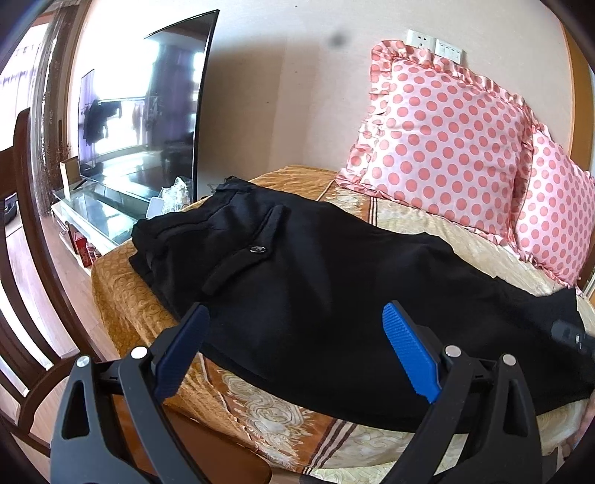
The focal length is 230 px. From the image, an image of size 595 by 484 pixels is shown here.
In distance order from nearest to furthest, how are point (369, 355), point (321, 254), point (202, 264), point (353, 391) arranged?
point (353, 391) → point (369, 355) → point (202, 264) → point (321, 254)

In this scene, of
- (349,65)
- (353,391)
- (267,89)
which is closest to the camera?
(353,391)

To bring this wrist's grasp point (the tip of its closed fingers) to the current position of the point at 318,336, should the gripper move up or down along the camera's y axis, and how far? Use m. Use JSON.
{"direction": "down", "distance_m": 0.023}

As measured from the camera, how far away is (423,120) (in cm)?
41.1

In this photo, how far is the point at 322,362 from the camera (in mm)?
120

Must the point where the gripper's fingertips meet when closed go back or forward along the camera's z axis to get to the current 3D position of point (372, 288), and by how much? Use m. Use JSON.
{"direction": "forward", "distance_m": 0.052}

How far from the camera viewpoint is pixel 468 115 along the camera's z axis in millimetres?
365

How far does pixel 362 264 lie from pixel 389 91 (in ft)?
1.647

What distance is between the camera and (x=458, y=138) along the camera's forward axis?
389 mm

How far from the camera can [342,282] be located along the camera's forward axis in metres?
0.179

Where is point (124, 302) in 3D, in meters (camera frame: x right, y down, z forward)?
(-0.155, 0.053, 0.159)

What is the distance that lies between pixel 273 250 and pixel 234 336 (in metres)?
0.089

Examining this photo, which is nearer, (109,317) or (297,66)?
(109,317)

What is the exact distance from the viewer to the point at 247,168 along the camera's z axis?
73.9 cm

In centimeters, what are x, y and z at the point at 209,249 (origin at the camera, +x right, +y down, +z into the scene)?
(-7.2, 0.5, 18.1)

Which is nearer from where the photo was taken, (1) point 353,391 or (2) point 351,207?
(1) point 353,391

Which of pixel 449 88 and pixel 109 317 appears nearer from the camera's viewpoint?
pixel 109 317

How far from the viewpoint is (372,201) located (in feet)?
1.446

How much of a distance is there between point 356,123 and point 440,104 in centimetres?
24.5

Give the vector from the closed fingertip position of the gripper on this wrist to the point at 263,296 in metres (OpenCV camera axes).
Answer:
(-0.023, 0.001, 0.024)

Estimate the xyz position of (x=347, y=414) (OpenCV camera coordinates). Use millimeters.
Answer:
(27, 93, 97)

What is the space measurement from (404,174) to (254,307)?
0.450 m

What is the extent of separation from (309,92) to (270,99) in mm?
129

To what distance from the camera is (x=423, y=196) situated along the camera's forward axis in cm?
45.0

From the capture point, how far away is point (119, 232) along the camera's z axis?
0.726m

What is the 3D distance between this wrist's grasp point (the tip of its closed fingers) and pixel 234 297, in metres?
0.047

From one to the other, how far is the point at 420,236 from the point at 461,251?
0.121 meters
